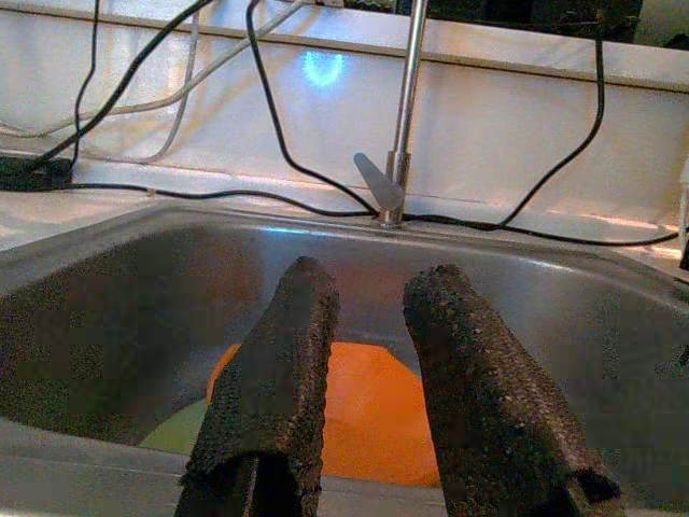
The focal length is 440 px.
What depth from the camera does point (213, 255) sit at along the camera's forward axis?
1.424 ft

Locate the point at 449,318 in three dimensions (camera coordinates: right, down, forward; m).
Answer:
(0.020, 0.012, 0.082)

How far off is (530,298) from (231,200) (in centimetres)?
35.9

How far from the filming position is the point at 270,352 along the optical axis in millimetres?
67

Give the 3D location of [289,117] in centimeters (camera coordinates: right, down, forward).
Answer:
(-6.7, -16.3, 52.0)

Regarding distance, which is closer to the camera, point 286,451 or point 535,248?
point 286,451

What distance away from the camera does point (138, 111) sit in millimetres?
489

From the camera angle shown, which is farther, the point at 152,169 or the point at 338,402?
the point at 152,169

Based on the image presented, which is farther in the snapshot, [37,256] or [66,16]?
[66,16]

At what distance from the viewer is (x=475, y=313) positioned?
7.9 cm

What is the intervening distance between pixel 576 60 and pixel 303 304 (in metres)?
0.52

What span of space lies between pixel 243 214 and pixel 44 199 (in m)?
0.20

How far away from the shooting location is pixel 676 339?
0.34 meters

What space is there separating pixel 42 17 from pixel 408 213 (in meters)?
0.48

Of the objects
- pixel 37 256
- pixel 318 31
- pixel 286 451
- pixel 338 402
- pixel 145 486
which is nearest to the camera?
pixel 286 451

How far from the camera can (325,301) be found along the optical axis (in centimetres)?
9.2

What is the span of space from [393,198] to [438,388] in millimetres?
388

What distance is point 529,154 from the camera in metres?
0.53

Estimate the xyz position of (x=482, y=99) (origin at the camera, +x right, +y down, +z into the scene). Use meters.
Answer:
(0.165, -0.184, 0.515)

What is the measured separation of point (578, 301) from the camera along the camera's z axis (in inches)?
16.79

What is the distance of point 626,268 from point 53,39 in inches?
26.92

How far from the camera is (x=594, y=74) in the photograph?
47.9 centimetres

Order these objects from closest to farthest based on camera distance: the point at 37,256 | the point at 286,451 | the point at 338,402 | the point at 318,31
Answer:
the point at 286,451
the point at 37,256
the point at 338,402
the point at 318,31
